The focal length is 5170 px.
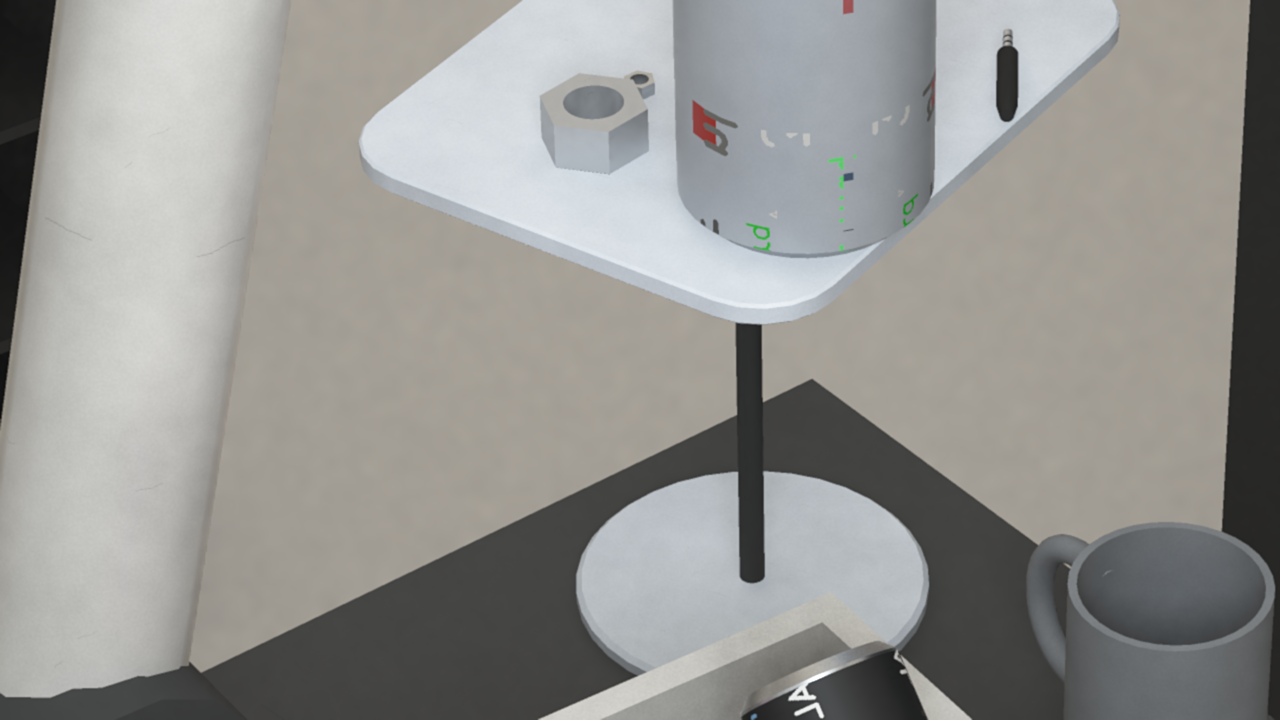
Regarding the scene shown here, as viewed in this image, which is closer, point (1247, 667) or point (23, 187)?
point (1247, 667)

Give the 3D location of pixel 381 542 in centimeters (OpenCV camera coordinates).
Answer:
(-16.3, 11.5, 325.7)

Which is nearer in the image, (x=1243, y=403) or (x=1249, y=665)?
(x=1249, y=665)

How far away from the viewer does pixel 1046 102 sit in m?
1.740

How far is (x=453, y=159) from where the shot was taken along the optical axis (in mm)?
1714

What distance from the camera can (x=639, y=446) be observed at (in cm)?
333.1

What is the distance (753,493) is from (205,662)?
4.447 ft

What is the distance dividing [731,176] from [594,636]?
0.269 metres

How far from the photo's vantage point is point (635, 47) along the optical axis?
1.767 m

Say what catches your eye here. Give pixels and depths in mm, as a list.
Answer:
- mug (1156,623): 1787 mm

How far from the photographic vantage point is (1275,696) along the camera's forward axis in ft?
7.352

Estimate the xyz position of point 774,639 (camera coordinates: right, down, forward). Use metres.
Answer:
(0.044, 0.090, 1.674)

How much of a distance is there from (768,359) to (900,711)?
182.2 cm

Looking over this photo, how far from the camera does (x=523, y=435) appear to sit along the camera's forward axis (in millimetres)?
3343

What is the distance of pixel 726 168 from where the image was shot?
5.401ft

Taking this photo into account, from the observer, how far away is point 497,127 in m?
1.729

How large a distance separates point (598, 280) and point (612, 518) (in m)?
1.575

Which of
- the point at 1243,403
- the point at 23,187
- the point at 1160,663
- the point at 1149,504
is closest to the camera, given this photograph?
the point at 1160,663
